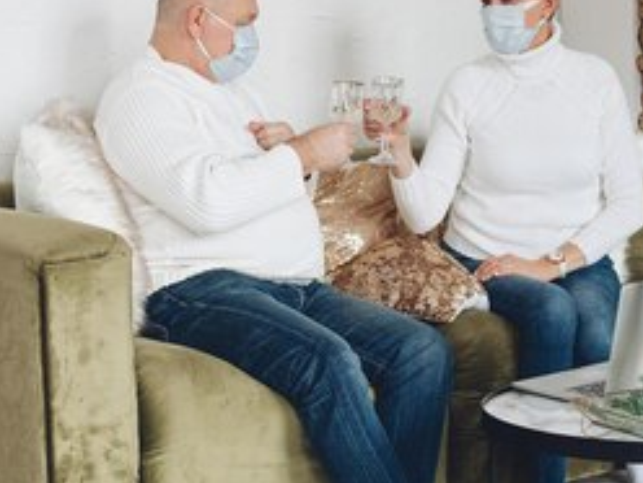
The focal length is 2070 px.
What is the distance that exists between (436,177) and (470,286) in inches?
10.6

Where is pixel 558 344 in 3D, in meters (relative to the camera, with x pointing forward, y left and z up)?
(3.99, -0.46, -0.20)

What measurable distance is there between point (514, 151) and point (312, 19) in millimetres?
795

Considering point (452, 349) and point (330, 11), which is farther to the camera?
point (330, 11)

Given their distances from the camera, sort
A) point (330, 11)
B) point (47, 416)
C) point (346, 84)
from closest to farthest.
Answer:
point (47, 416) → point (346, 84) → point (330, 11)

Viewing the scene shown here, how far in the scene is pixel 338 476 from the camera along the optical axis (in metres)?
3.65

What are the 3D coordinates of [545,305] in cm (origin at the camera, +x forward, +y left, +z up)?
(400, -43, -12)

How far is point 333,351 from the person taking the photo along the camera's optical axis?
3620 mm

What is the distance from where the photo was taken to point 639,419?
3.25m

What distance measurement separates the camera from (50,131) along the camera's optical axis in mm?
3934

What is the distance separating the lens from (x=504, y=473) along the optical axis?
158 inches

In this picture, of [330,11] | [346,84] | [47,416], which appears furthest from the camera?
[330,11]

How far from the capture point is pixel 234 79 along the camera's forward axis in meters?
4.10

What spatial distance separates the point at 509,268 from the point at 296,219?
1.54 feet

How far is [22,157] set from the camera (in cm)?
390

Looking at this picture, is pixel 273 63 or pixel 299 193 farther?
pixel 273 63

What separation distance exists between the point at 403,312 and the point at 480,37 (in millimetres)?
1353

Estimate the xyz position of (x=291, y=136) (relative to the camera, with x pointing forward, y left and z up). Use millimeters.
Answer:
(4061, 58, 206)

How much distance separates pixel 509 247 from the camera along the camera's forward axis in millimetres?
4220

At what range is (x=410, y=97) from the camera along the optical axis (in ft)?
16.5

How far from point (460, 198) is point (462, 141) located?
133 millimetres

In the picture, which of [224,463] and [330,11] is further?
[330,11]

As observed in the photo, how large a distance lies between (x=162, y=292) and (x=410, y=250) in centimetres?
56
